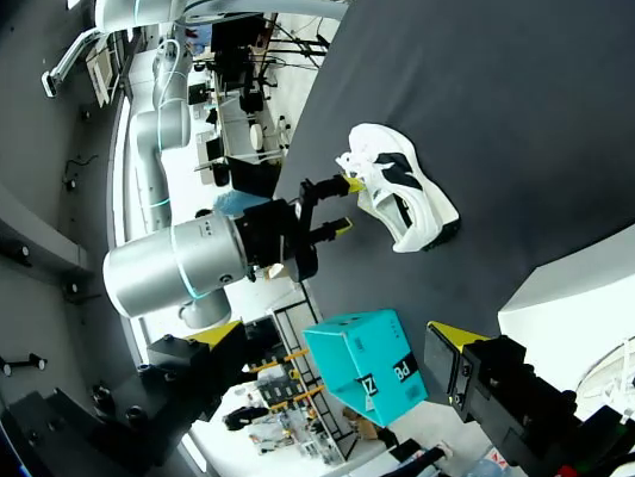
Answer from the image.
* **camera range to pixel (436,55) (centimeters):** 29.6
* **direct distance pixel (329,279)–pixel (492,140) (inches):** 29.6
